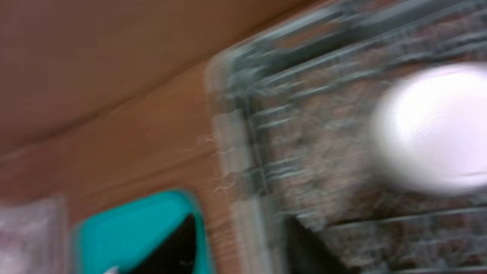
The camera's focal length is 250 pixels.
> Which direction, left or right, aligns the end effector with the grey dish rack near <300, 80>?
Pretty sure it's right.
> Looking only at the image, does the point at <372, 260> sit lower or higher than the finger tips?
In the image, the point at <372, 260> appears lower than the finger tips.
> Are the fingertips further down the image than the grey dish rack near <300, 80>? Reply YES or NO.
YES.
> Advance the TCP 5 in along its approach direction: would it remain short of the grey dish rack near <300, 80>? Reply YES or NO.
YES
